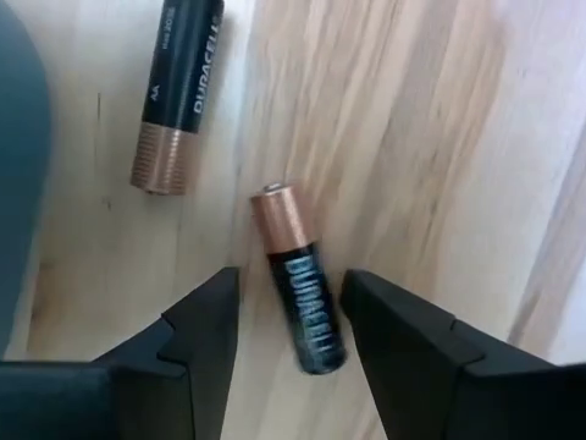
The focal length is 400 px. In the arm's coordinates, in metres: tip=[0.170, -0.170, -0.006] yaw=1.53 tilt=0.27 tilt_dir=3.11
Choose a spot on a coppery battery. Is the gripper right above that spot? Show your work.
Coppery battery: pixel (299, 280)
Where the gripper would land: (294, 293)
Error right in the picture ≈ 0.000 m
Error up in the picture ≈ 0.006 m
Picture right, in the arm's axes = (cos(yaw), sin(yaw)) = (cos(1.53), sin(1.53)) = (0.041, 0.999)
Picture up, in the arm's axes = (-sin(yaw), cos(yaw)) = (-0.999, 0.041)
Move = error right · picture right + error up · picture up = 0.000 · (0.041, 0.999) + 0.006 · (-0.999, 0.041) = (-0.006, 0.000) m
Goal = tip + move = (0.170, -0.170) + (-0.006, 0.000) = (0.164, -0.170) m
Length of the move = √((-0.006)² + 0.000²) = 0.006 m
Lined up (within 0.02 m)? 0.006 < 0.02, so yes
